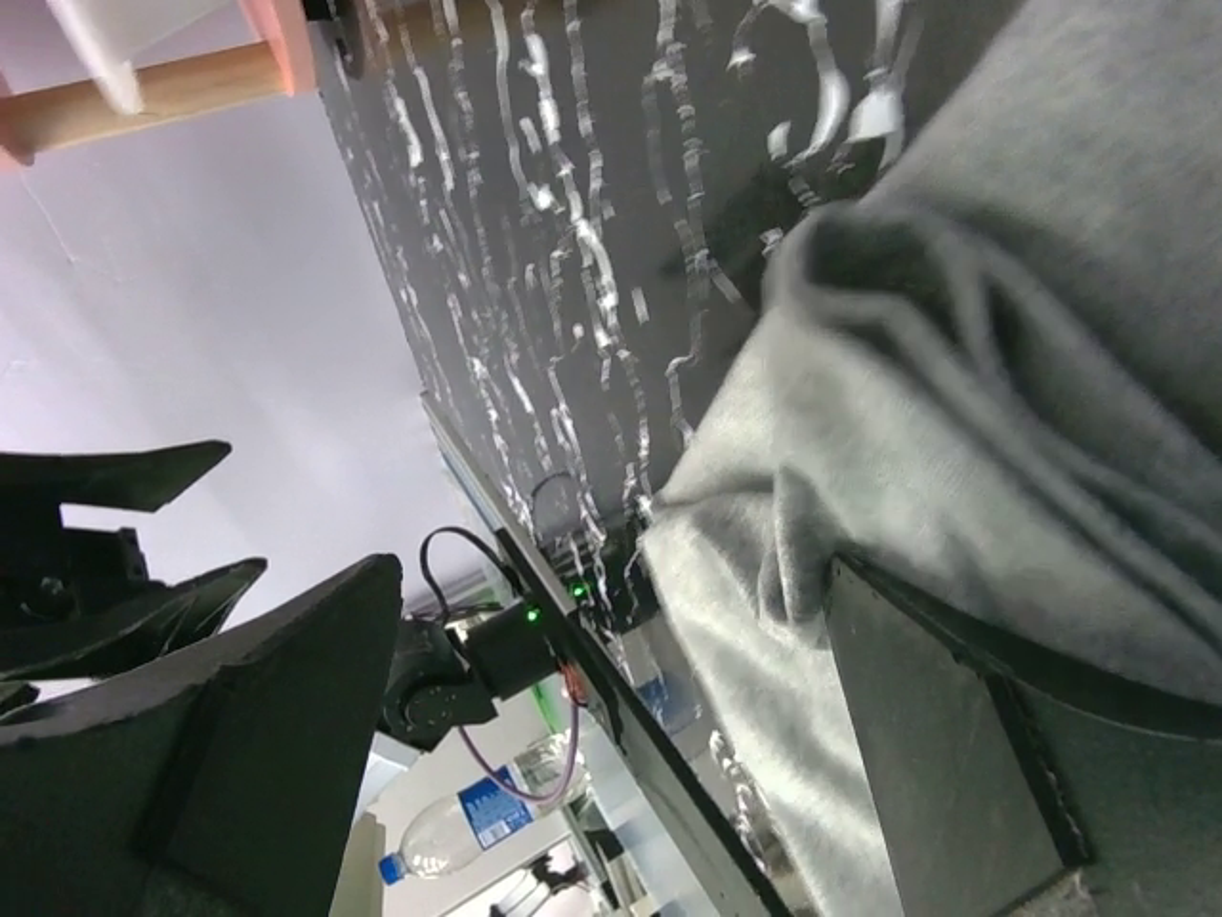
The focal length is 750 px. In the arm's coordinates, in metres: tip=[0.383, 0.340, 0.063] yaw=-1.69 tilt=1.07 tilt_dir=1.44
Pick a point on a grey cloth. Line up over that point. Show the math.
Grey cloth: at (969, 400)
Where the gripper would land: (772, 487)
Offset right in the picture ≈ 0.035 m
Offset up in the picture ≈ 0.057 m
Picture right, in the arm's axes = (cos(yaw), sin(yaw)) = (cos(-1.69), sin(-1.69)) = (-0.119, -0.993)
Picture up, in the arm's axes = (-sin(yaw), cos(yaw)) = (0.993, -0.119)
Move = offset right × picture right + offset up × picture up = 0.035 × (-0.119, -0.993) + 0.057 × (0.993, -0.119) = (0.052, -0.042) m
Goal = tip + move = (0.383, 0.340) + (0.052, -0.042) = (0.435, 0.298) m
Length of the move = √(0.052² + (-0.042)²) = 0.067 m
Lined up before the move (within 0.02 m)? 0.067 ≥ 0.02, so no
